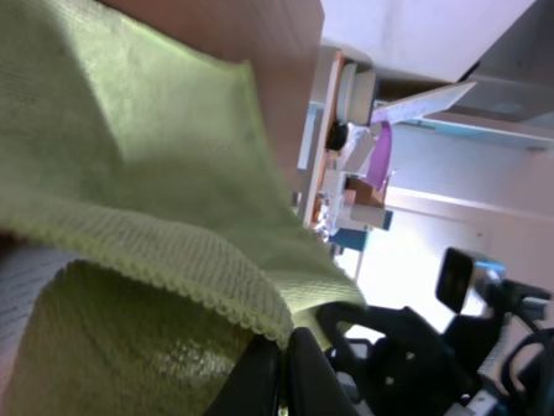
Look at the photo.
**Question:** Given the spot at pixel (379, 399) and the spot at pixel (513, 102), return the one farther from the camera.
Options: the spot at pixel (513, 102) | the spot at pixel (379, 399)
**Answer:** the spot at pixel (513, 102)

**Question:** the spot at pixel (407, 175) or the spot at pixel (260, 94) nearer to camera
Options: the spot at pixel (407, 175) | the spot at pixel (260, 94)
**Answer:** the spot at pixel (260, 94)

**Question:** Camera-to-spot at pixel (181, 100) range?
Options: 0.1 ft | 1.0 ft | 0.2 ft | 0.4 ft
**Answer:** 1.0 ft

